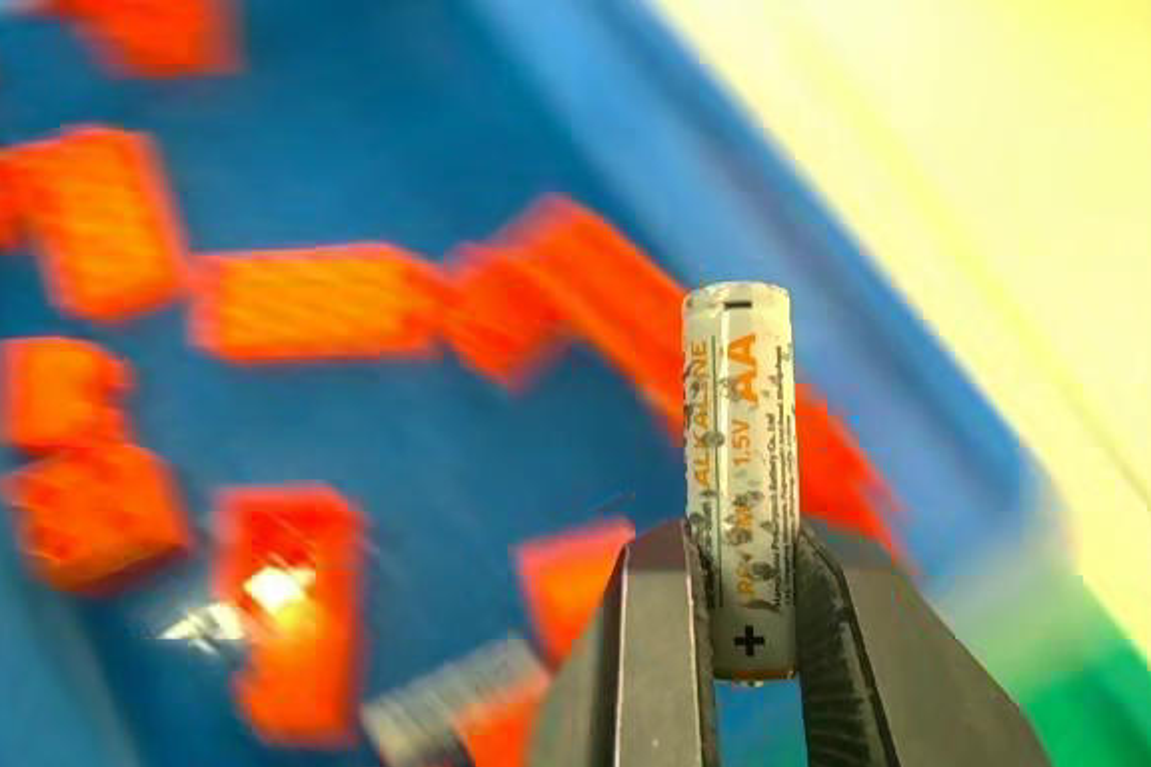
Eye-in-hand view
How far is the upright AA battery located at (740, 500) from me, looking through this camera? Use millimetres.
96 mm

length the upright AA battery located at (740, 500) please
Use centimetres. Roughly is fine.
5 cm

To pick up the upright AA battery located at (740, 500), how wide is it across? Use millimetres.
14 mm

